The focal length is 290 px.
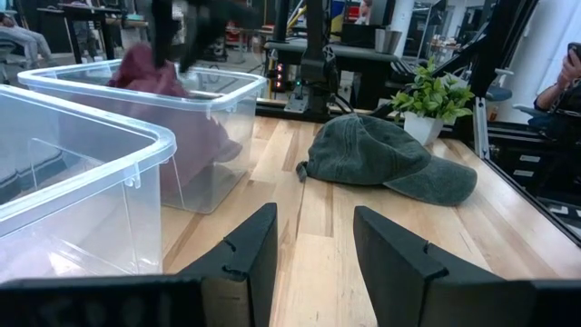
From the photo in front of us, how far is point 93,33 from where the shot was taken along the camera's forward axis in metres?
3.253

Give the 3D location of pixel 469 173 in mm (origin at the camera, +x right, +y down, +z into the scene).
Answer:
(281, 11, 464)

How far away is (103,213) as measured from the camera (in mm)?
198

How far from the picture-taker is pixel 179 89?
1.171 ft

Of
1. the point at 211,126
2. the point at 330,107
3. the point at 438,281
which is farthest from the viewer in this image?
the point at 330,107

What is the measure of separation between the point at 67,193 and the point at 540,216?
54.6cm

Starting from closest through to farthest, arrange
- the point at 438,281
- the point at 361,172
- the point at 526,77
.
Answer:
the point at 438,281 < the point at 361,172 < the point at 526,77

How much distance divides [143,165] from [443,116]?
0.575 meters

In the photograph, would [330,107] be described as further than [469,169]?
Yes

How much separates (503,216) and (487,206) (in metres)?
0.026

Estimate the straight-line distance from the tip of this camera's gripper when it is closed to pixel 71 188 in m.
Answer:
0.135

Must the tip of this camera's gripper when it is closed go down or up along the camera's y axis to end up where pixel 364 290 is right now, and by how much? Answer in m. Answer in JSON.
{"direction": "down", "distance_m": 0.102}

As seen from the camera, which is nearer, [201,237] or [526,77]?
[201,237]

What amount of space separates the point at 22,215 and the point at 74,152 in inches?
6.31

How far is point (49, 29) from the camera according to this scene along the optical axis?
128.51 inches

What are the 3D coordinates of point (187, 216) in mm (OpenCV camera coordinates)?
(-131, 62, 362)

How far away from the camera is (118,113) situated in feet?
1.102

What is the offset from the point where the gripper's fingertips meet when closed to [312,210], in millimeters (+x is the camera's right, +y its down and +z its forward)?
(16, 40, 287)

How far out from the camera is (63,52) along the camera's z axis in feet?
11.161

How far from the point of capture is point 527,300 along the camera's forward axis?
0.038 meters

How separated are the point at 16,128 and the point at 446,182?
0.544 m

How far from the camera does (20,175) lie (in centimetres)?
33.1

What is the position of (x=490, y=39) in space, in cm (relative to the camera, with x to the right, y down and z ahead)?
(44.2, -28.4, 65.1)

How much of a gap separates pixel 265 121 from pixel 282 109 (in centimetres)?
8.3

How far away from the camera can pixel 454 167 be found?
0.472 metres

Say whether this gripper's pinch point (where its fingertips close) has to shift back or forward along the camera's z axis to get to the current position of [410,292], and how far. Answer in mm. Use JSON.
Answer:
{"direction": "back", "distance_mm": 43}
